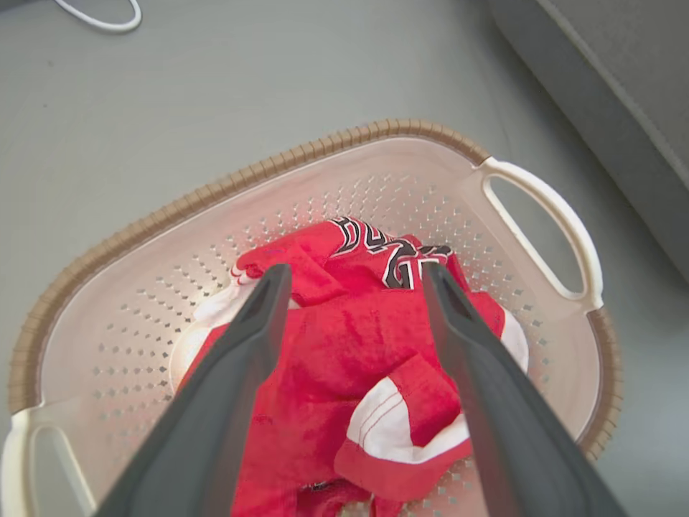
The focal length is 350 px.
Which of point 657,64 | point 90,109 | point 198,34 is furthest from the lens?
point 198,34

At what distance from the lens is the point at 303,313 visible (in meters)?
0.24

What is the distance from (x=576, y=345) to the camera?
21.2 centimetres

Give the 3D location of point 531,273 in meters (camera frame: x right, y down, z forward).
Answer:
(0.129, 0.011, 0.233)

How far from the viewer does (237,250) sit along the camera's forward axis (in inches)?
10.27

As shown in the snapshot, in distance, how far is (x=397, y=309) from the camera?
0.776ft

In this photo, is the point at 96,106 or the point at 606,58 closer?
the point at 606,58

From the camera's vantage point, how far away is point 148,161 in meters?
0.38

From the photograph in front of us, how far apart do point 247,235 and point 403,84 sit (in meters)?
0.31

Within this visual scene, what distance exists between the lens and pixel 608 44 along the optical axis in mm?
289

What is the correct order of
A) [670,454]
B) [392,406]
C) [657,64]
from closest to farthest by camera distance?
1. [392,406]
2. [657,64]
3. [670,454]

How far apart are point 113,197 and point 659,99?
1.701 ft

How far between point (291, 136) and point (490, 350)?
1.242 ft

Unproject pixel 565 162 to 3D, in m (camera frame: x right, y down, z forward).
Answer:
(0.281, -0.122, 0.420)

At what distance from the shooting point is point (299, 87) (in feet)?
1.38

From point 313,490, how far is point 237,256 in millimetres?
167

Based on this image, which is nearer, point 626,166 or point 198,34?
point 626,166

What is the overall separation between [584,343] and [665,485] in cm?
26.3

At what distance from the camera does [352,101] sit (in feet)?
1.38

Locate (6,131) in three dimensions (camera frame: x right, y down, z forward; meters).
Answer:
(-0.359, -0.135, 0.373)

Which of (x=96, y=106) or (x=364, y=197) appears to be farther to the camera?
(x=96, y=106)

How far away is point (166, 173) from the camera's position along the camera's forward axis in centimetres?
37.6
